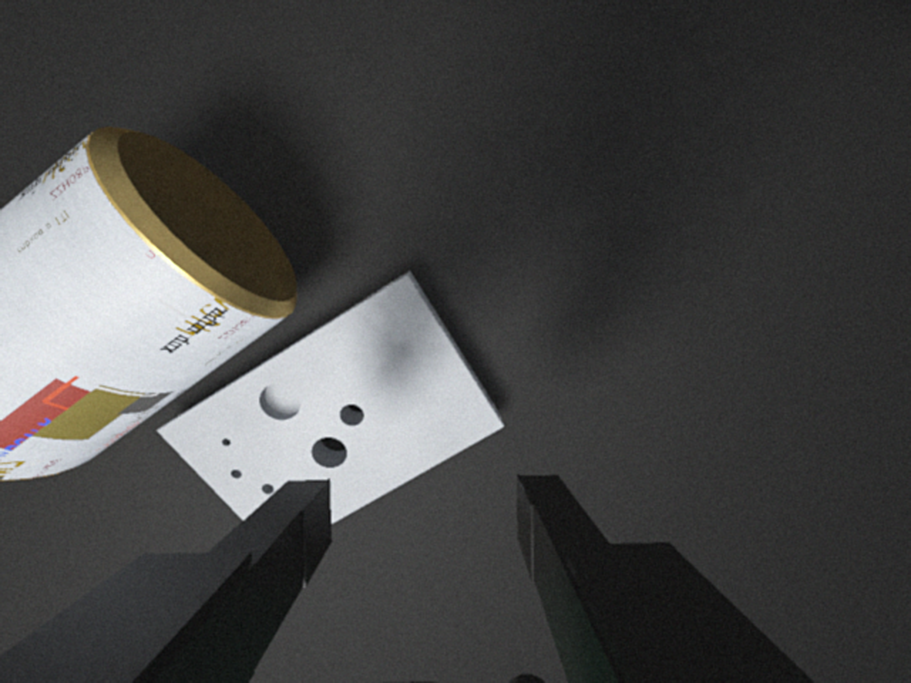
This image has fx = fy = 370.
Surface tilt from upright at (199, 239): 0 degrees
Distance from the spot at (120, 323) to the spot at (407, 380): 4.0 inches
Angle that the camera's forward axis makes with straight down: 16 degrees
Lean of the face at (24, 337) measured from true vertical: 85 degrees
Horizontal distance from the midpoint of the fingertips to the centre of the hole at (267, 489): 3.4 inches
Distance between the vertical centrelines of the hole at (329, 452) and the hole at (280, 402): 1.3 inches
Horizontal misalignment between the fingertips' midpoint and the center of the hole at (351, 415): 1.4 inches
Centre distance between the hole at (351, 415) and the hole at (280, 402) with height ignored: 1.3 inches
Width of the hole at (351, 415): 0.5 inches
